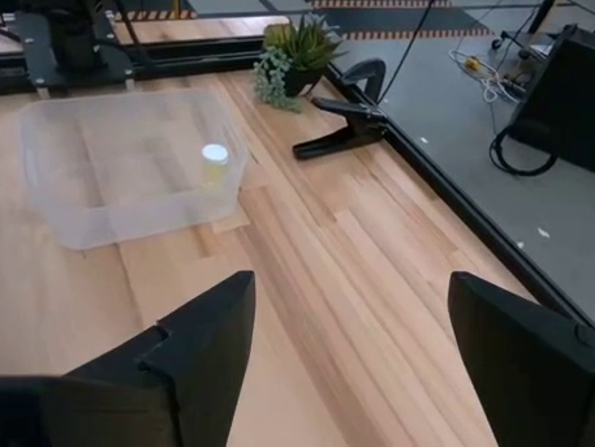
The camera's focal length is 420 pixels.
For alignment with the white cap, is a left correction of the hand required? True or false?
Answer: true
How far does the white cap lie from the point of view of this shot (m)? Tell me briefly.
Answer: Looks like 0.441 metres.
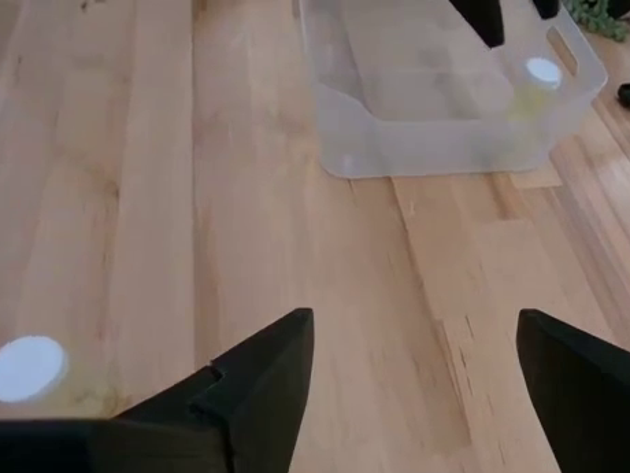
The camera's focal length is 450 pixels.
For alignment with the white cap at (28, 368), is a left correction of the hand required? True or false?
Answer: true
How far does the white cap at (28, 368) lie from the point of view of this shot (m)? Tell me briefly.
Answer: Looks like 0.174 metres.
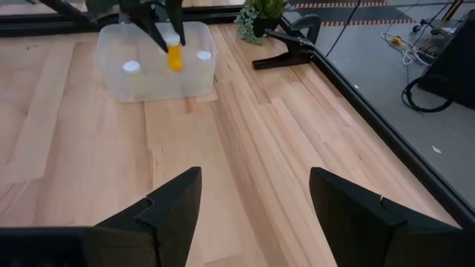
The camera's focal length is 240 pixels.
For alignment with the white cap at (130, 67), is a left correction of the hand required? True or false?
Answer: true
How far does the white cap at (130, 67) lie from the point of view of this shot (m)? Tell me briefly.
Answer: Looks like 0.391 metres.
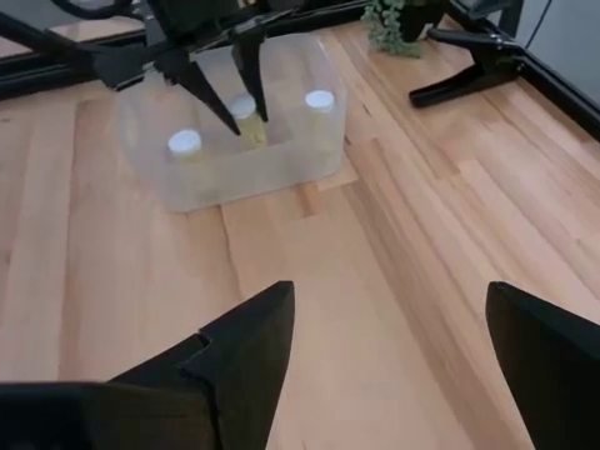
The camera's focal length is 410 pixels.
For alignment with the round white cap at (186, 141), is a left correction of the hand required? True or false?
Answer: true
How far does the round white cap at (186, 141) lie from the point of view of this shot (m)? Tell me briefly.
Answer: Looks like 0.344 metres.
